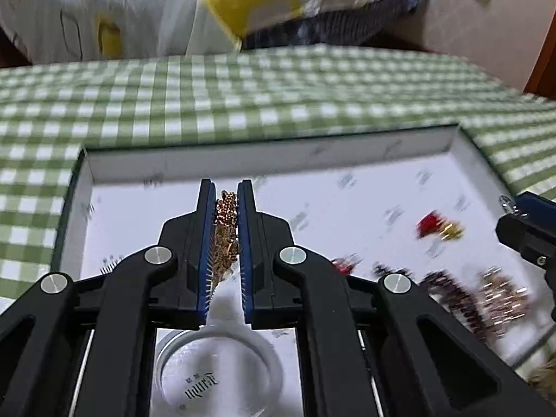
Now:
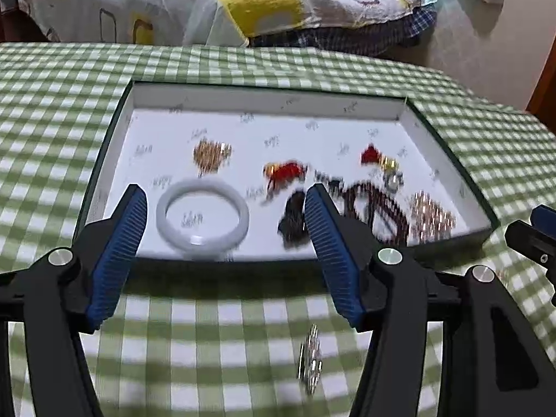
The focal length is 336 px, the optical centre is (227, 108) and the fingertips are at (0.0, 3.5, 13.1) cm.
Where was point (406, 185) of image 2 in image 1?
[472, 257]
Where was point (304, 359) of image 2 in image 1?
out of view
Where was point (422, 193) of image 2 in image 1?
[492, 270]
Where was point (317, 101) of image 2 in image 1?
[352, 147]
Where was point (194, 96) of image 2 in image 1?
[177, 161]
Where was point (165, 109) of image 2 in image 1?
[138, 182]
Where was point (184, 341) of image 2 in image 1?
out of view
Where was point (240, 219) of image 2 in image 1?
[271, 377]
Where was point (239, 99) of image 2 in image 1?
[244, 158]
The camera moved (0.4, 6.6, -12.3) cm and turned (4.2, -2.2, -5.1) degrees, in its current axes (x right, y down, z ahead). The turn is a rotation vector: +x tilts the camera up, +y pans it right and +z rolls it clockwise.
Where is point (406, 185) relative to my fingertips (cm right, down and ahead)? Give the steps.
Match in image 1: (472, 257)
Lens distortion: too large to triangulate
Estimated depth ≈ 29.1 cm
Right of the camera ≈ 17.7 cm
Down from the camera ≈ 7.6 cm
From the fingertips = (right, down, depth) - fingertips = (17.7, 7.6, 29.1) - (0.0, 3.5, 13.1) = (17.7, 4.1, 16.0) cm
Between the fingers? no
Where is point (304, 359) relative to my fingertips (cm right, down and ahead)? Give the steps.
Match in image 1: out of view, so can't triangulate
Estimated depth ≈ 15.4 cm
Right of the camera ≈ 4.6 cm
Down from the camera ≈ 14.9 cm
From the fingertips = (right, down, depth) - fingertips = (4.6, 14.9, 15.4) - (0.0, 3.5, 13.1) = (4.6, 11.4, 2.3) cm
Between the fingers? no
